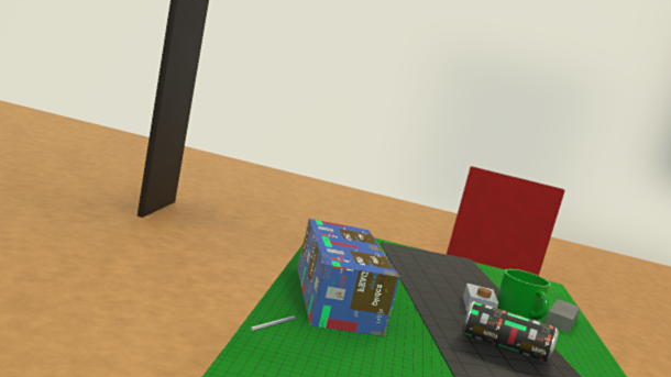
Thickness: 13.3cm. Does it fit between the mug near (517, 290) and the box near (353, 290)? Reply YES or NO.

YES.

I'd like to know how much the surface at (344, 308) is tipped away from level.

90°.

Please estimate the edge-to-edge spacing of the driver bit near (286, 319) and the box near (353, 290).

2.0cm.

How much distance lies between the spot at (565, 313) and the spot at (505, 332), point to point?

24.6cm.

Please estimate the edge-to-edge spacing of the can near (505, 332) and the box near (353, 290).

12.5cm.

